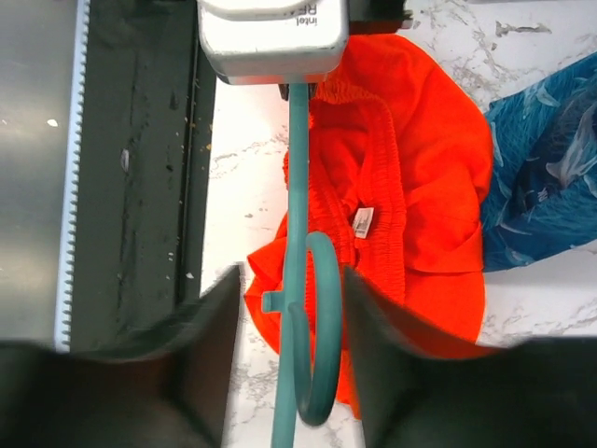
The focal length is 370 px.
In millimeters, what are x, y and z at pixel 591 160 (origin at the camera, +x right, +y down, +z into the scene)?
(194, -43, 237)

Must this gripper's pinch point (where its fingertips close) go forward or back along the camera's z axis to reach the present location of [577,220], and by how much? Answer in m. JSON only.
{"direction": "forward", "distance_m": 0.088}

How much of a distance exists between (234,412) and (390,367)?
37.7 centimetres

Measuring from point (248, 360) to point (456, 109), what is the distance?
334 millimetres

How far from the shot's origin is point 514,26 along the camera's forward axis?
40.3 centimetres

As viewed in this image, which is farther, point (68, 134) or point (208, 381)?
point (68, 134)

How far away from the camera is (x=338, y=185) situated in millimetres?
375

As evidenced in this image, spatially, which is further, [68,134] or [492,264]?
[68,134]

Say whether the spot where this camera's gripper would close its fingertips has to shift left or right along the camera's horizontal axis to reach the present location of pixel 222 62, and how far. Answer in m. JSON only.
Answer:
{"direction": "left", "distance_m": 0.020}

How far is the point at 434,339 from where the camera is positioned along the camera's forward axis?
0.077 metres

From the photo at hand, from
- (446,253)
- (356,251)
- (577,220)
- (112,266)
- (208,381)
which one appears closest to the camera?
(208,381)

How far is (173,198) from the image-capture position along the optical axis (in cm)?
39.9

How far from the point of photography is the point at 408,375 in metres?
0.064

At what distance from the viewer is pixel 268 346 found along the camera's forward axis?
1.306 ft

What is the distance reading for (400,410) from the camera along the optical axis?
0.226ft

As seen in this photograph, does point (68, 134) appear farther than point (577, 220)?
Yes

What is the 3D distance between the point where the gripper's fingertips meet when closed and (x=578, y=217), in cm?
20.6

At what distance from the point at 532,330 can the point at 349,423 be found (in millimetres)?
227

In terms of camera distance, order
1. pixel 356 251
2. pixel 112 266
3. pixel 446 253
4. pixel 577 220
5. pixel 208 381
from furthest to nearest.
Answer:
pixel 112 266, pixel 356 251, pixel 446 253, pixel 577 220, pixel 208 381

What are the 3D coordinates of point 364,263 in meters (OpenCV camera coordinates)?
(0.064, 0.037, 0.347)

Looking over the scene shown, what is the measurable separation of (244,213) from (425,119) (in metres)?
0.209

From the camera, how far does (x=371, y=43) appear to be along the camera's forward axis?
0.354 m

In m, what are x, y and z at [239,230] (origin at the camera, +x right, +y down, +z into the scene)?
(-0.063, 0.006, 0.400)

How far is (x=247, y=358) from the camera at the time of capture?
39.9 centimetres

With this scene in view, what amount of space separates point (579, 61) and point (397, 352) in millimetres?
449

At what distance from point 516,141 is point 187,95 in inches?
14.23

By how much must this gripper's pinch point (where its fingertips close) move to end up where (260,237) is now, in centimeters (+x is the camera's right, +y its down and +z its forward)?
(-3.8, -0.7, 25.1)
